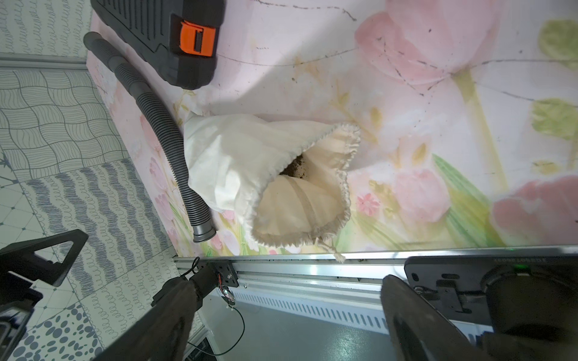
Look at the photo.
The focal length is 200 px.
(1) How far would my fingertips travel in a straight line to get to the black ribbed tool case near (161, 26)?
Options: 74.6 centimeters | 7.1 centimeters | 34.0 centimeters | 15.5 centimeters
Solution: 34.0 centimeters
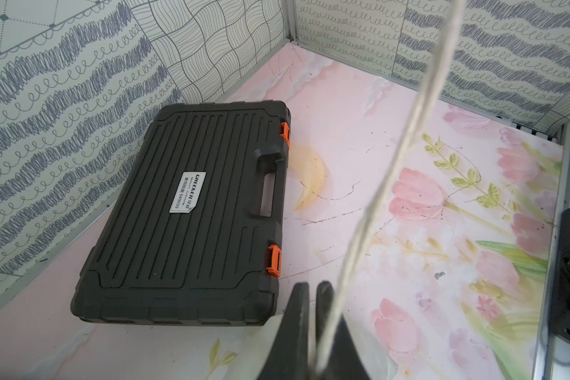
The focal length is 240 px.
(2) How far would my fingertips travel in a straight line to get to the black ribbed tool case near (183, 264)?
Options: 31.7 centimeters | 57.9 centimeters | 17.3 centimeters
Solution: 31.7 centimeters
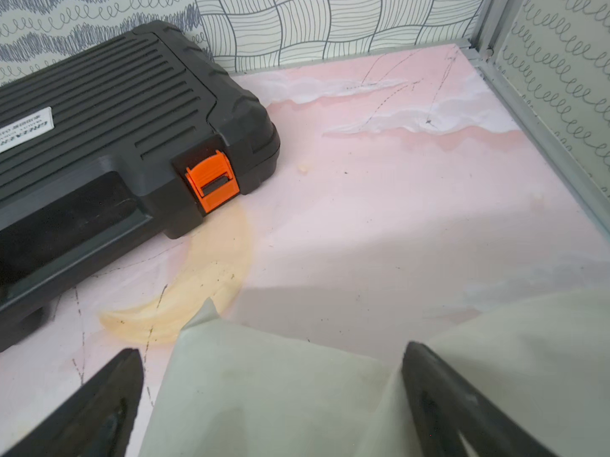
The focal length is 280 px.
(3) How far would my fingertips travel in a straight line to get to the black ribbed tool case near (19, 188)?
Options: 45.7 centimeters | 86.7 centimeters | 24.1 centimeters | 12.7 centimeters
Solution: 24.1 centimeters
